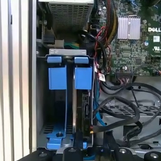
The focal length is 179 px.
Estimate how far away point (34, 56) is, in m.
0.20
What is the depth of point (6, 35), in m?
0.34
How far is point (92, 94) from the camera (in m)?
0.23
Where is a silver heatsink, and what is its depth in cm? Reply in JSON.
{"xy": [129, 27], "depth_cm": 34.8}
